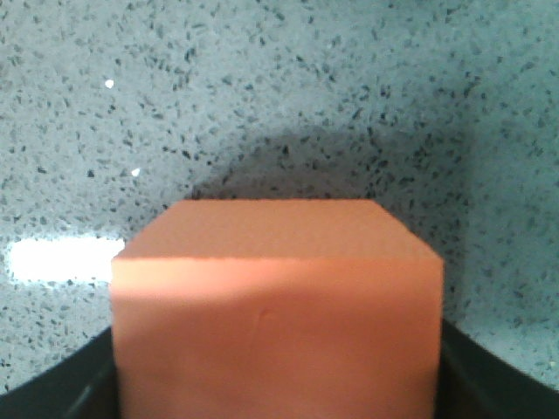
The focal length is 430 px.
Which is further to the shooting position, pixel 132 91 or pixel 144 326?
pixel 132 91

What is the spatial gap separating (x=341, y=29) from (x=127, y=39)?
6.3 centimetres

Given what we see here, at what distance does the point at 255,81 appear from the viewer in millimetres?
129

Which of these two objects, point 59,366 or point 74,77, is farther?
point 74,77

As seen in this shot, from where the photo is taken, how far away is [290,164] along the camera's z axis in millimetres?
133

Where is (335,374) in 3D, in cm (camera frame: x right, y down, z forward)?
(1.1, 3.2, 7.8)

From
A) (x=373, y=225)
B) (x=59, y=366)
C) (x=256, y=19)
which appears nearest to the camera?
(x=59, y=366)

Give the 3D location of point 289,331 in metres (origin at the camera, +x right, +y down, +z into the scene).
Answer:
(0.002, 0.024, 0.077)

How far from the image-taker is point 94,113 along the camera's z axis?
13.0 centimetres

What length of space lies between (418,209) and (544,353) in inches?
2.65

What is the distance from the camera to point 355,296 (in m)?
0.076

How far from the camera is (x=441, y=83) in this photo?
0.427ft

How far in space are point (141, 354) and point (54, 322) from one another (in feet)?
0.263

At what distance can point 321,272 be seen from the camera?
0.076 m

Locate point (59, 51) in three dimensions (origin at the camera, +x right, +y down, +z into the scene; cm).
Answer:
(-6.3, -4.3, 12.7)

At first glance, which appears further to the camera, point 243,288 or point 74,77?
point 74,77

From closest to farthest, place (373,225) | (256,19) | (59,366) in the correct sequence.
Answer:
(59,366) < (373,225) < (256,19)

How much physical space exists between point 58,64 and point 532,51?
0.140 metres

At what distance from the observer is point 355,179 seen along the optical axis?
13.5cm

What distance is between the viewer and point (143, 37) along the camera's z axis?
0.415 ft

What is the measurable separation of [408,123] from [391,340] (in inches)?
2.95

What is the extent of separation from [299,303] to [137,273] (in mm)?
29

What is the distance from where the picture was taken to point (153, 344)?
0.078 m
